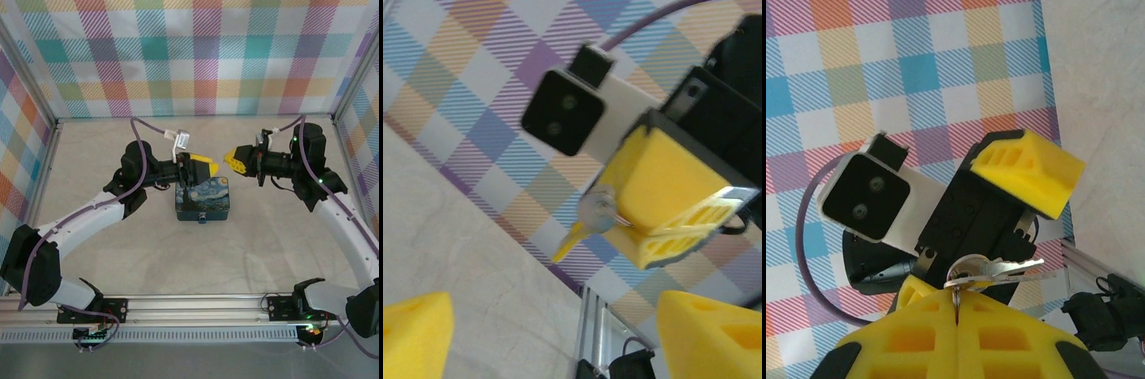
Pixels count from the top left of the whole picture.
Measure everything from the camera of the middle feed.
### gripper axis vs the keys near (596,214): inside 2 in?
Yes

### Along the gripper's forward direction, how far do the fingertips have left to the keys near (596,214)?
2.3 cm

